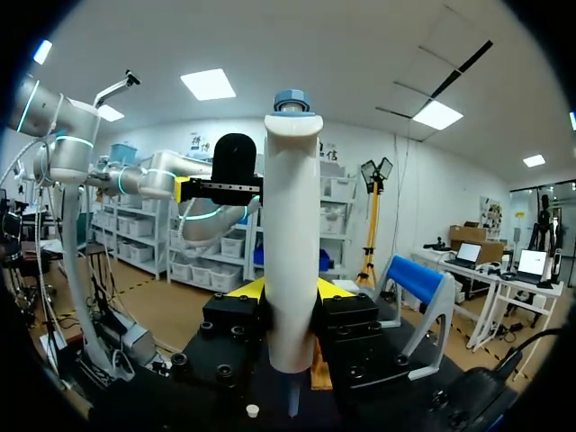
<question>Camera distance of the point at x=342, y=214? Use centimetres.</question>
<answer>203.2 cm</answer>
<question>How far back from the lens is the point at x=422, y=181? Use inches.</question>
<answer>102.9 in</answer>
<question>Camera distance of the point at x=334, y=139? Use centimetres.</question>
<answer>268.1 cm</answer>
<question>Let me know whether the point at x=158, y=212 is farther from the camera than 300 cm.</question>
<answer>No</answer>
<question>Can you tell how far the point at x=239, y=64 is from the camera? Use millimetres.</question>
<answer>1545 mm</answer>
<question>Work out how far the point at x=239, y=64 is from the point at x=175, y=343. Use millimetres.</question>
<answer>2725 mm</answer>
